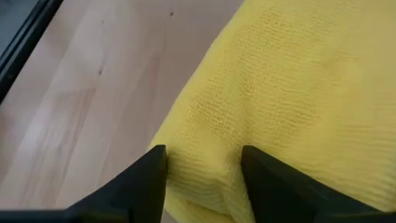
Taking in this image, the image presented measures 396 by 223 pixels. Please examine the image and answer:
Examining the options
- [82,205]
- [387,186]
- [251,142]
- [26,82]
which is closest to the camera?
[82,205]

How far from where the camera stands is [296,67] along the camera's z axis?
0.133m

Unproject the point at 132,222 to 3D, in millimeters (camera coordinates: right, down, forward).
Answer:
(-17, 28, 63)

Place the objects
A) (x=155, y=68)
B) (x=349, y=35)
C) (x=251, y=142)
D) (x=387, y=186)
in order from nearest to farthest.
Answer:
(x=387, y=186)
(x=251, y=142)
(x=349, y=35)
(x=155, y=68)

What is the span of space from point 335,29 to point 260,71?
5.0 cm

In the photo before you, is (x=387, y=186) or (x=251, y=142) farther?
(x=251, y=142)

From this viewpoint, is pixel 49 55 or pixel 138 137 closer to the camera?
pixel 138 137

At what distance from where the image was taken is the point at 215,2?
0.199m

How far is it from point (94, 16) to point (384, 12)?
0.225m

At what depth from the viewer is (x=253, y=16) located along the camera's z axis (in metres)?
0.141

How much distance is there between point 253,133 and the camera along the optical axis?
0.119 metres

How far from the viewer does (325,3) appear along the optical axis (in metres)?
0.147

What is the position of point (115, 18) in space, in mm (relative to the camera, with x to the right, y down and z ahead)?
(-74, -84, 226)

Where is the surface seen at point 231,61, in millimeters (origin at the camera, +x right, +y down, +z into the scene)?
(17, -25, 130)

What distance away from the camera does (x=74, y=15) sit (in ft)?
0.820

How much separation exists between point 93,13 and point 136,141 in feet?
0.538

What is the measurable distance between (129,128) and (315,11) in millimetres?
126

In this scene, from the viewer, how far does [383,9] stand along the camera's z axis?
5.62 inches

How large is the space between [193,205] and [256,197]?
0.030 meters

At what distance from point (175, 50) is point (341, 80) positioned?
0.344 feet

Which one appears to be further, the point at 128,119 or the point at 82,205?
the point at 128,119

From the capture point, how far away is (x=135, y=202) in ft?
0.212

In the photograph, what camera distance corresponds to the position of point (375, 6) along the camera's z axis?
14.5cm
